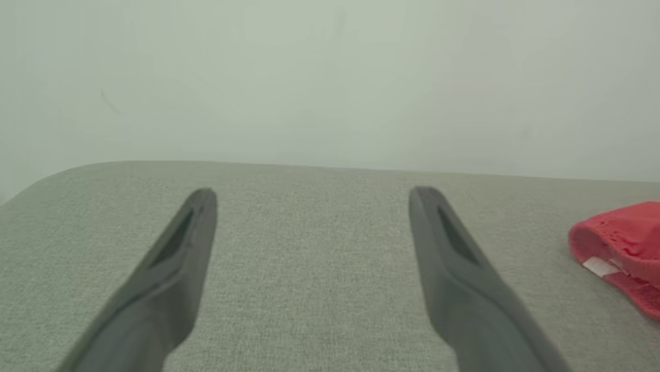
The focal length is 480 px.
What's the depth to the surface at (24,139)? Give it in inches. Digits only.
26.7
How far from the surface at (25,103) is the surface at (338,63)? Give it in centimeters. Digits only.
45.6
